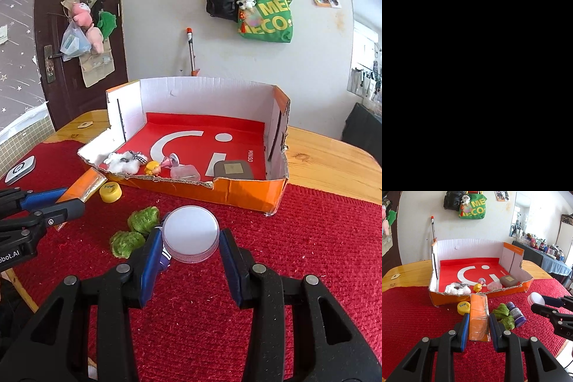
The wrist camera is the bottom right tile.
Q: Which of the red mat @ 405,316 and the orange packet @ 478,317 is at the front, depth-wise?
A: It looks like the orange packet is nearer.
Q: Which of pixel 423,285 and the cardboard box @ 444,299 is at the front, depth-wise?
A: It looks like the cardboard box @ 444,299 is nearer.
Q: Which of pixel 515,241 and pixel 420,283 is at the front, depth-wise?
A: It looks like pixel 420,283 is nearer.
